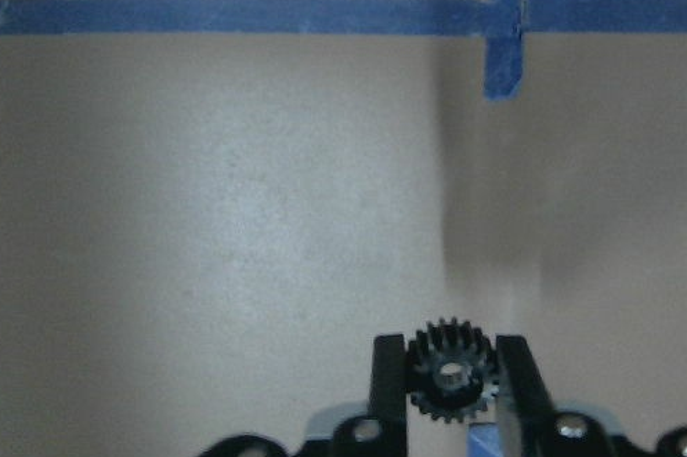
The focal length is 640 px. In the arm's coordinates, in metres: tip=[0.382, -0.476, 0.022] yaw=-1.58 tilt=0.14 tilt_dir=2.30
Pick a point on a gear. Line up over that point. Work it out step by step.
Gear: at (449, 358)
Spot straight below the gripper: (449, 376)
Offset right in the picture ≈ 0.000 m
Offset up in the picture ≈ 0.008 m
Picture right, in the arm's axes = (cos(yaw), sin(yaw)) = (cos(-1.58), sin(-1.58)) = (-0.009, -1.000)
Picture up, in the arm's axes = (-sin(yaw), cos(yaw)) = (1.000, -0.009)
Move = offset right × picture right + offset up × picture up = 0.000 × (-0.009, -1.000) + 0.008 × (1.000, -0.009) = (0.008, 0.000) m
Target = tip + move = (0.382, -0.476) + (0.008, 0.000) = (0.390, -0.476) m
Distance to move = √(0.008² + 0.000²) = 0.008 m
Already lined up (within 0.02 m)? 0.008 < 0.02, so yes
